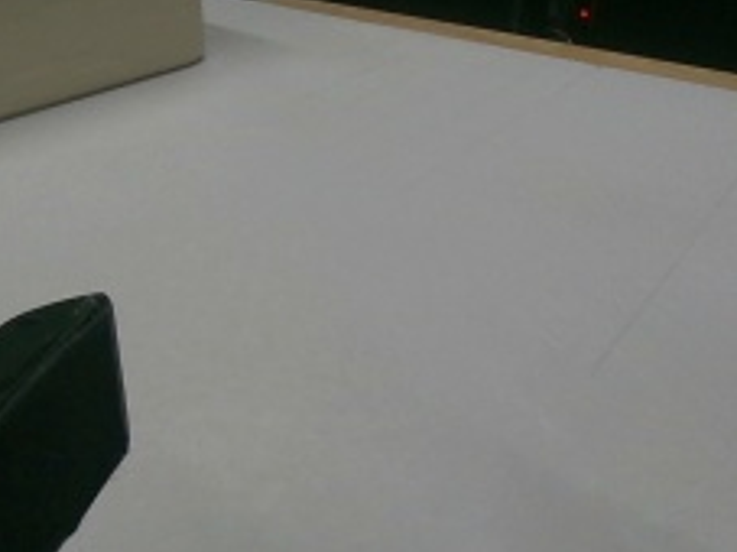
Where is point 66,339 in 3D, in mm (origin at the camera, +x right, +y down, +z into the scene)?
(-33, 7, 79)

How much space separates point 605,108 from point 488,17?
1.358m

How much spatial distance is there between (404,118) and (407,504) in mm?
261

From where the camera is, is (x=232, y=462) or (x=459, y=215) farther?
(x=459, y=215)

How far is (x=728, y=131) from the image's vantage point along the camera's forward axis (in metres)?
0.368

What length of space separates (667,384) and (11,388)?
0.189m

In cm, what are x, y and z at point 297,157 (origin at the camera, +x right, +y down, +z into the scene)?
(-3.5, -5.8, 35.3)

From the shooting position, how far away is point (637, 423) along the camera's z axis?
197 mm

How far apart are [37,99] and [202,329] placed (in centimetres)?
24.5

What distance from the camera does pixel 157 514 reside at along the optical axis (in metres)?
0.177

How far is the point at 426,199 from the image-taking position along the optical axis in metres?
0.312

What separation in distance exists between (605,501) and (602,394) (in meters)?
0.040

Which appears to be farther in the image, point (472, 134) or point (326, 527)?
point (472, 134)

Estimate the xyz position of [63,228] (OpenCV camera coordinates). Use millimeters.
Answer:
(-128, -20, 301)

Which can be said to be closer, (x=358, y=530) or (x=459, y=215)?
(x=358, y=530)

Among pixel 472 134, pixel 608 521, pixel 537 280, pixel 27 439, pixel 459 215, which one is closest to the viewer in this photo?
pixel 27 439

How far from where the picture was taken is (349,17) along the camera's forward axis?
1.926 feet

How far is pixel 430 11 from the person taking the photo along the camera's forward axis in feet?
5.273

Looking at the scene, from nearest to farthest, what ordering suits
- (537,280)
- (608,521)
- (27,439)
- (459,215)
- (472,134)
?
(27,439) < (608,521) < (537,280) < (459,215) < (472,134)

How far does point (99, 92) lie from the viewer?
0.439 metres

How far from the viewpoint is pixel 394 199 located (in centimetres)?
31.3

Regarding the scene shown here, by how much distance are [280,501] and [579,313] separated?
121mm

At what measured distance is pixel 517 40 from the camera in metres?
0.564
